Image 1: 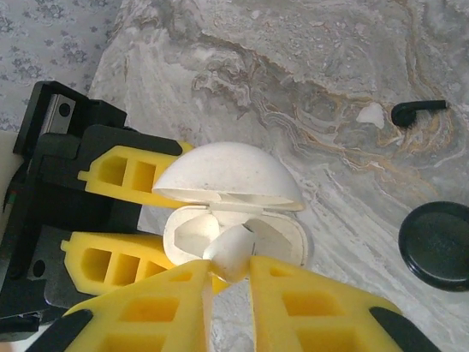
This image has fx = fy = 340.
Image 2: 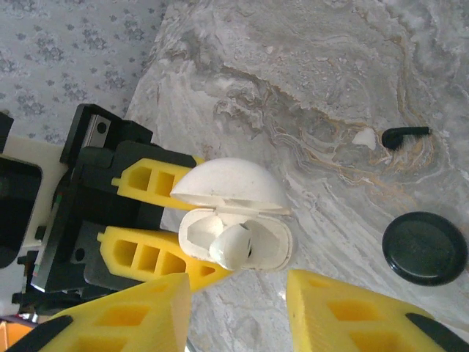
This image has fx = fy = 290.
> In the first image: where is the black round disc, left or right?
right
